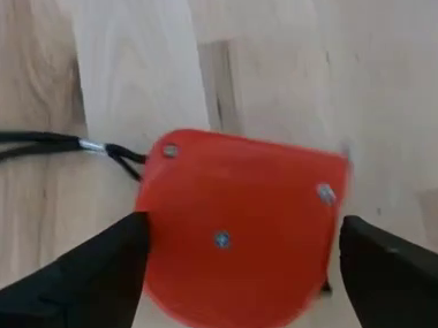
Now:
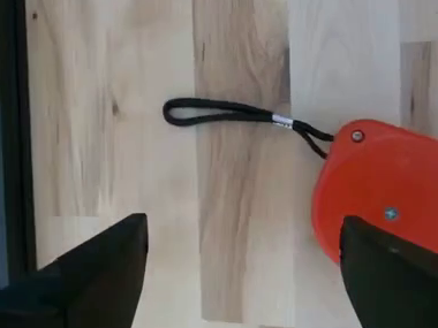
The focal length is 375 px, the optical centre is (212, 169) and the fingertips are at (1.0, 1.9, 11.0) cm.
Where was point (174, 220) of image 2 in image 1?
out of view
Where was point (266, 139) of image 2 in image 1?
[63, 169]
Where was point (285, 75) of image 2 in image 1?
[76, 92]
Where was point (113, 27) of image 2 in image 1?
out of view
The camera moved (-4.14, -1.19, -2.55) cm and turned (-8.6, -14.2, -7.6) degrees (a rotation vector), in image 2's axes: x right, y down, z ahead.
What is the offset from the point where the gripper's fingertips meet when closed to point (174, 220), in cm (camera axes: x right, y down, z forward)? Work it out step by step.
In image 1: out of view, so can't triangulate
Depth ≈ 18.0 cm
Right of the camera = (x − centre x) × depth ÷ focal length = (174 − 212) × 18.0 ÷ 375 = -1.8 cm
Down from the camera = (y − centre y) × depth ÷ focal length = (220 − 169) × 18.0 ÷ 375 = 2.4 cm
Offset = (right, down, depth) − fingertips = (-1.8, 2.4, 18.0) − (1.0, 1.9, 11.0) = (-2.8, 0.5, 7.0) cm
Between the fingers? no
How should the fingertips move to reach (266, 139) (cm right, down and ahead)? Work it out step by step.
In image 1: (63, 169)
Lens distortion: small
With the camera's turn undone = (63, 169) rotated by (8.6, 14.2, 7.6) degrees = (166, 101)
Parallax in x = 166 − 266 = -100 px
Pixels from centre = 166 − 212 = -46 px
Depth = (focal length × move right − pixels from centre × move ahead) ÷ parallax = (375 × (-4.14) − (-46) × (-2.55)) ÷ (-100) = (-1552.5 − 117.3) ÷ (-100) = -1669.8 ÷ (-100) = 16.7 cm
Right of the camera = (x − centre x) × depth ÷ focal length = (266 − 212) × 16.7 ÷ 375 = 2.4 cm
Down from the camera = (y − centre y) × depth ÷ focal length = (139 − 169) × 16.7 ÷ 375 = -1.3 cm
Offset = (right, down, depth) − fingertips = (2.4, -1.3, 16.7) − (1.0, 1.9, 11.0) = (1.4, -3.2, 5.7) cm
Between the fingers? no
